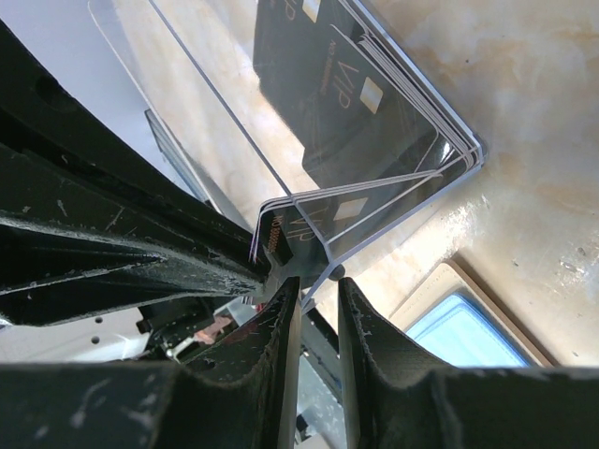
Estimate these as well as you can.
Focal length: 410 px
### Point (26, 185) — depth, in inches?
The depth is 3.8in.

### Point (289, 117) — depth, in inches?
The depth is 8.4in.

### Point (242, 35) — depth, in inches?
The depth is 8.9in.

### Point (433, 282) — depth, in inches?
The depth is 7.1in.

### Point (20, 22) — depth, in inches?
The depth is 19.5in.

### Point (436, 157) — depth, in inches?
The depth is 4.9in.

